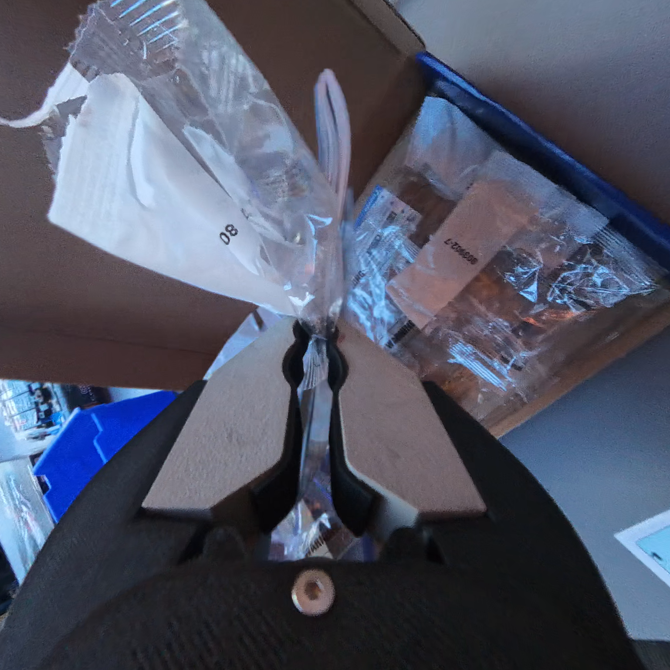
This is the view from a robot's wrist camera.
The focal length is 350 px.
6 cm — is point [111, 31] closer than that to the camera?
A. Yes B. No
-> B. No
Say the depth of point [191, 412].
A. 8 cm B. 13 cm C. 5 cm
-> A. 8 cm
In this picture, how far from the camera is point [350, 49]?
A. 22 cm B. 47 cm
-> A. 22 cm
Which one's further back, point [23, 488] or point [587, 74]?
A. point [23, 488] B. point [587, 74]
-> A. point [23, 488]
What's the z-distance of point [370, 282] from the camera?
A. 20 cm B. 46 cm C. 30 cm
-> C. 30 cm
